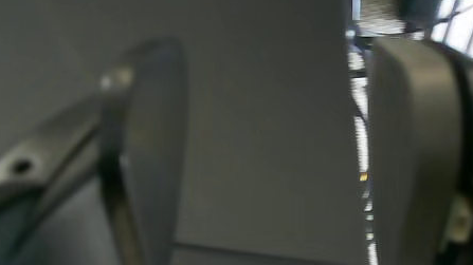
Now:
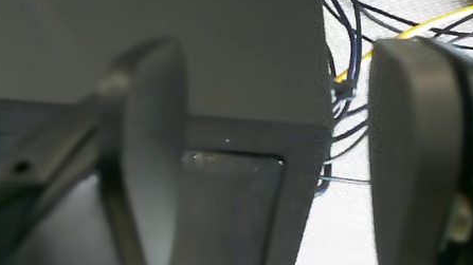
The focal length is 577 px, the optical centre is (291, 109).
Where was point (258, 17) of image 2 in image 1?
[303, 156]
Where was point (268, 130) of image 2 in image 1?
out of view
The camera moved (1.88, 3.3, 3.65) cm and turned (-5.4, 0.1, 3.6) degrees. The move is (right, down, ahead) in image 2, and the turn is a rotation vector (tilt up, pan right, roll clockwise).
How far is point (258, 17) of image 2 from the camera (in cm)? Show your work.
In image 1: (303, 156)
Lens distortion: small
Corrected for the turn = (303, 156) rotated by (5.4, -0.1, -3.6) degrees = (303, 101)
Parallax in y = 101 - 17 = 84 px
Pixels from centre = 101 - 109 = -8 px
Depth = (focal length × move down - pixels from centre × move ahead) / parallax = (577 × 3.3 - (-8) × 3.65) / 84 = (1904.1 - (-29.2)) / 84 = 1933.3 / 84 = 23.0 cm
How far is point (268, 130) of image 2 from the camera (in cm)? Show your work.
In image 1: out of view, so can't triangulate
Depth by eye ≈ 19.7 cm
